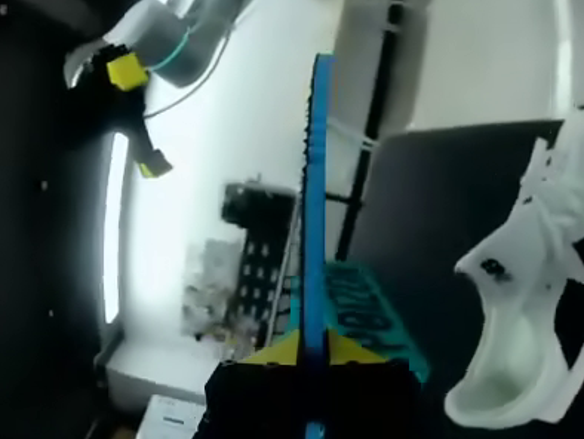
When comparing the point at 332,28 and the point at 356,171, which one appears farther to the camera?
the point at 356,171

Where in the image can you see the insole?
[317, 190]

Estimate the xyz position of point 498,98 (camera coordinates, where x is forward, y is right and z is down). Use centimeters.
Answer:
(126.6, 105.2, -62.2)

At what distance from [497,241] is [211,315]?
3563 millimetres

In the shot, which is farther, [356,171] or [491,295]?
[356,171]

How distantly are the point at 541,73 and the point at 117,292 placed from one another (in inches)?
161.14

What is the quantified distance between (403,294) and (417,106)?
2109 millimetres

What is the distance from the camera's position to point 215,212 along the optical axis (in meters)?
3.11

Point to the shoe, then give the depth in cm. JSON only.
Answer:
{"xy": [552, 279], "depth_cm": 15.5}

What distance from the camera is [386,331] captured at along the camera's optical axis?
0.49m

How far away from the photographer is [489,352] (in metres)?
0.21

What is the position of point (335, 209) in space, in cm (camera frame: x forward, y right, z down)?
(321.5, 45.1, -9.9)

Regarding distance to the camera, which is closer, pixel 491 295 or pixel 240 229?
pixel 491 295

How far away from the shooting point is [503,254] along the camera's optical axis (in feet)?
0.56

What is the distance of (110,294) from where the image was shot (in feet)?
9.51

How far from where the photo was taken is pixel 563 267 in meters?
0.15

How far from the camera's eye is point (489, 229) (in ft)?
1.14

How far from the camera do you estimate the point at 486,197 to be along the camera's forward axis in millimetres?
364

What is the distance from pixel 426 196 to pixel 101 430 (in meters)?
4.16
